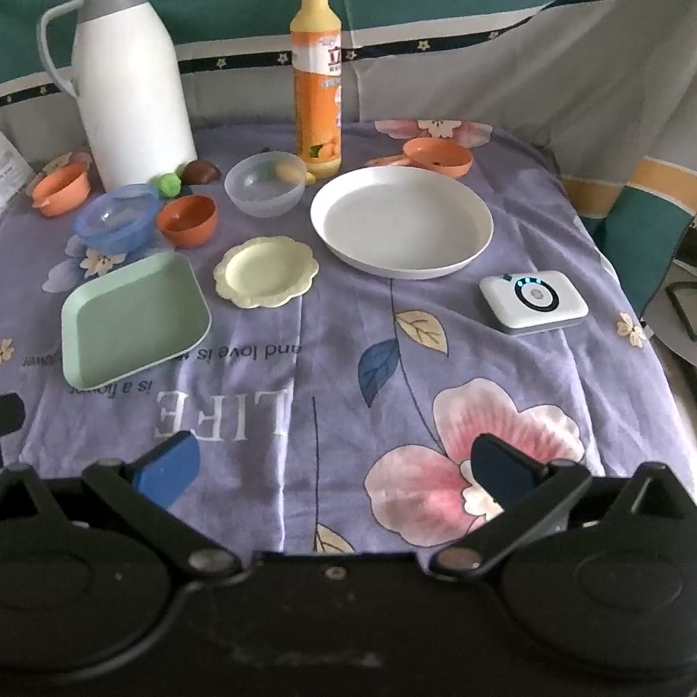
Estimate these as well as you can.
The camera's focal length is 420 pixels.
**Question:** Can you tell how far the orange bottle is from the camera in centimetres?
**Answer:** roughly 40.5 cm

**Question:** In this image, which is closer: the blue bowl or the green square plate @ (134,320)?
**Answer:** the green square plate

**Question:** Between the white thermos jug and the floral tablecloth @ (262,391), which is nearer the lens?
**Answer:** the floral tablecloth

**Question:** What is the depth value of the large white plate @ (401,221) in centimetres?
**Answer:** roughly 43.6 cm

**Question:** How wide do my fingers need to spread to hold the yellow scalloped plate @ (266,270) in centimetres?
**Answer:** roughly 10.0 cm

**Question:** Can you measure the floral tablecloth to the large white plate @ (401,221) in centimetres?
**Answer:** roughly 24.1 cm

